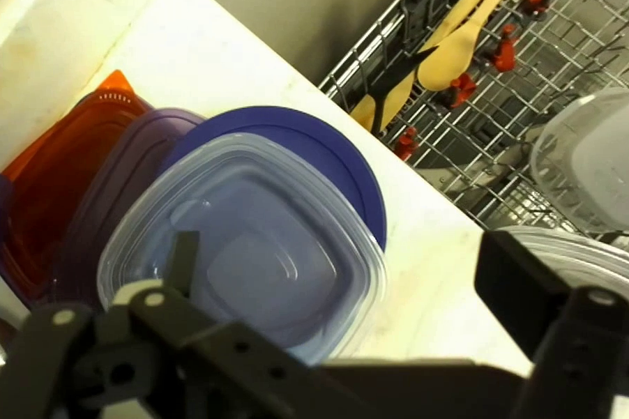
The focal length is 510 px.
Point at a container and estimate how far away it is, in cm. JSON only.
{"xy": [290, 270], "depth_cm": 40.7}
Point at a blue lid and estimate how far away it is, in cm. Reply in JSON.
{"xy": [284, 125], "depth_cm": 40.2}
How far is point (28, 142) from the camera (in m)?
0.473
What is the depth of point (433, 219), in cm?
40.5
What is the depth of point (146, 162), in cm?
43.0
